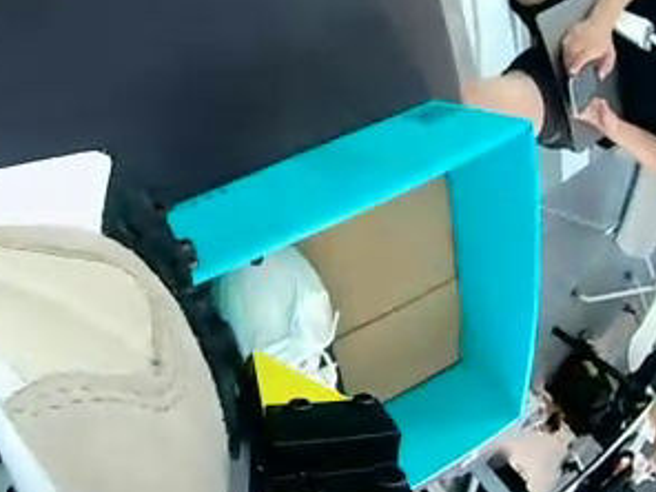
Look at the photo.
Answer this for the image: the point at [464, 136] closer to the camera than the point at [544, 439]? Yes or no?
yes
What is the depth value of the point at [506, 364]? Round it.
around 52 centimeters
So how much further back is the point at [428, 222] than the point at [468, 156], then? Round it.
around 18 centimeters
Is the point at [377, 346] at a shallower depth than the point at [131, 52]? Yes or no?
no
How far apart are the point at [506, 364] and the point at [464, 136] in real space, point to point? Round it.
around 30 centimeters
